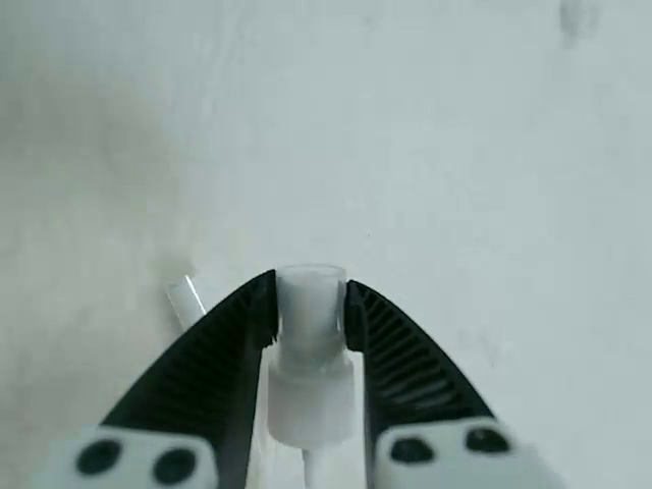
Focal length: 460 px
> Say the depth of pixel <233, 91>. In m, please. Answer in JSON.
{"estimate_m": 0.225}
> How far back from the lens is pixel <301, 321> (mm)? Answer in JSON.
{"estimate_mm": 134}
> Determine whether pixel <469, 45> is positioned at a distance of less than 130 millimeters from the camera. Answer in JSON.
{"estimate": false}
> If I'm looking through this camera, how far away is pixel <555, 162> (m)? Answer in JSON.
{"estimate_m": 0.285}
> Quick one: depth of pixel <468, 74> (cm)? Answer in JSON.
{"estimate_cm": 26.4}
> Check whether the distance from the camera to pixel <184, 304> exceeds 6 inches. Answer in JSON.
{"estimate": true}
